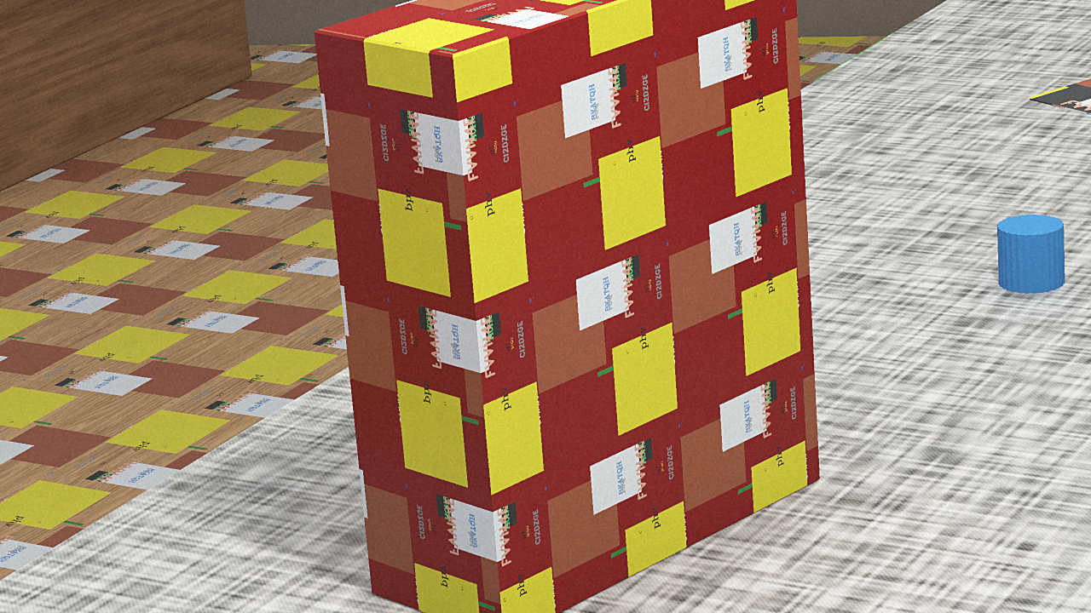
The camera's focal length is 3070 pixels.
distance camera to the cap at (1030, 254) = 1.29 metres
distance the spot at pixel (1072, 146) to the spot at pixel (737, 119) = 0.48 metres
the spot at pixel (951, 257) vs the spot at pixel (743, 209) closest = the spot at pixel (743, 209)
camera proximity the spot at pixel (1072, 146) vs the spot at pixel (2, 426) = the spot at pixel (1072, 146)
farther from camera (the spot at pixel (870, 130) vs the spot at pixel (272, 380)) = the spot at pixel (272, 380)
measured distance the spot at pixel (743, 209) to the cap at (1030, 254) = 0.26 metres
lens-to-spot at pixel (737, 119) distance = 1.05 metres
